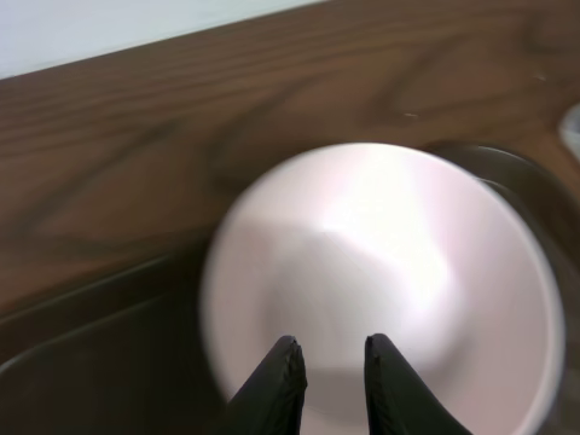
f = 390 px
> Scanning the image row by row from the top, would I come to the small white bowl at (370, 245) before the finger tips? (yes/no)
Yes
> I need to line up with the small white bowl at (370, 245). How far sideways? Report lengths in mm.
19 mm to the right
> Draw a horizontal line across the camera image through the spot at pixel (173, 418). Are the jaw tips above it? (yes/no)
Yes
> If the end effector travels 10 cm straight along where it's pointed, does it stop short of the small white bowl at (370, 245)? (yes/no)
No
